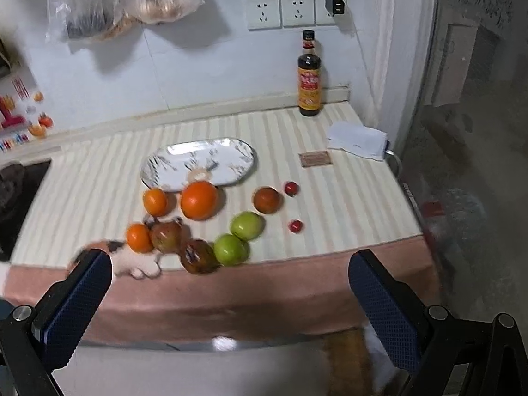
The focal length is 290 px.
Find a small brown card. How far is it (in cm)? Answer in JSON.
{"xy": [312, 158], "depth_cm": 68.0}
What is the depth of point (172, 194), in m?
0.665
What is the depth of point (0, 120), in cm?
80.5
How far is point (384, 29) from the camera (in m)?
0.555
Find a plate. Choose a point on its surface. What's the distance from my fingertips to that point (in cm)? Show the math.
Where the fingertips would meet: at (232, 249), depth ≈ 12.9 cm
Plate: at (225, 161), depth ≈ 71.0 cm
Ahead = object depth - fingertip depth = 71.0 - 12.9 = 58.1 cm
Right of the fingertips ≈ -1.3 cm
Down from the fingertips ≈ -5.9 cm
Straight-line distance = sqrt(ahead^2 + right^2 + down^2) = sqrt(58.1^2 + (-1.3)^2 + (-5.9)^2) = 58.4 cm
